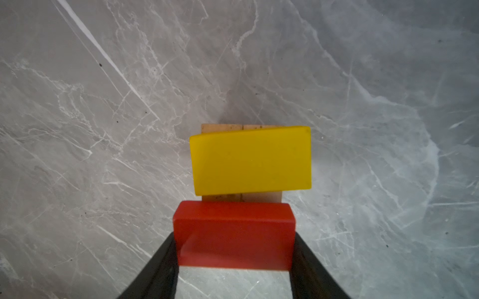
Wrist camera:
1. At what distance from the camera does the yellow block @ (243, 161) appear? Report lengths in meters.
0.084 meters.
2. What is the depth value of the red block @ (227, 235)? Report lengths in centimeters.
8.5 centimeters.
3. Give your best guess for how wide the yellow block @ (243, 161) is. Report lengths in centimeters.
3.0 centimeters.
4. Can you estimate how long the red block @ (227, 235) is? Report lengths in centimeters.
6.1 centimeters.
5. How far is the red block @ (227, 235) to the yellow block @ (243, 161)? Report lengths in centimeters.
3.6 centimeters.
